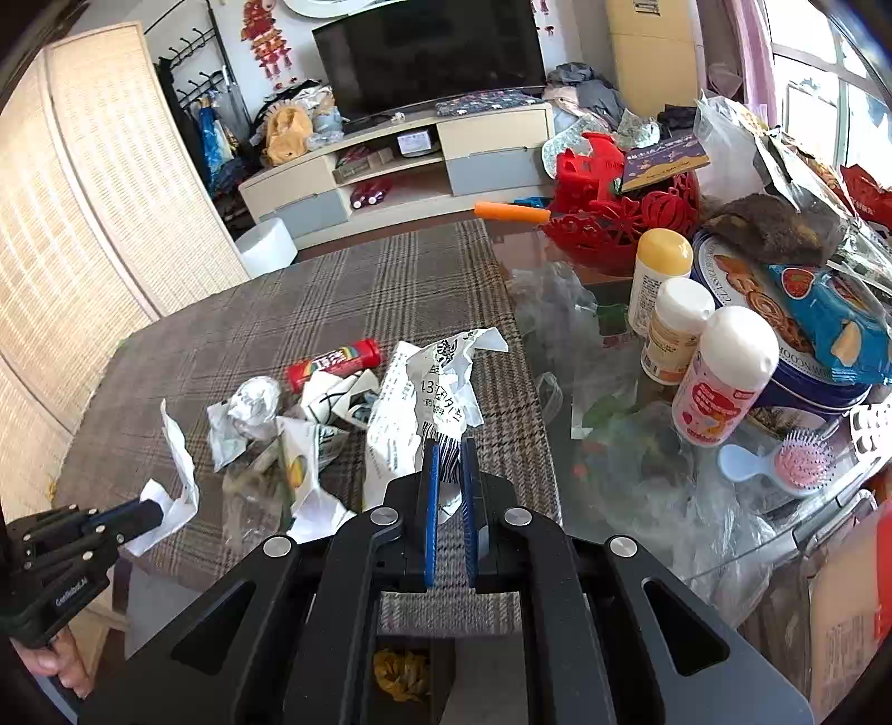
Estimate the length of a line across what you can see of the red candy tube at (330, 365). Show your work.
Physical size ≈ 9.3 cm
Endpoints: (287, 380), (379, 349)
Apparent size = √((379 - 287)² + (380 - 349)²) = 97 px
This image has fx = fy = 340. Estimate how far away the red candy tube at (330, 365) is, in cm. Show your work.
Distance = focal length · physical size / apparent size = 340 · 9.3 / 97 = 32.6 cm
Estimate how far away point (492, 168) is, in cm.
129.7
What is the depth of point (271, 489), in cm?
27.0
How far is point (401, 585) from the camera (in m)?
0.065
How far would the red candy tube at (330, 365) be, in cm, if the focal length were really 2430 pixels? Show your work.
Distance = focal length · physical size / apparent size = 2430 · 9.3 / 97 = 233.0 cm
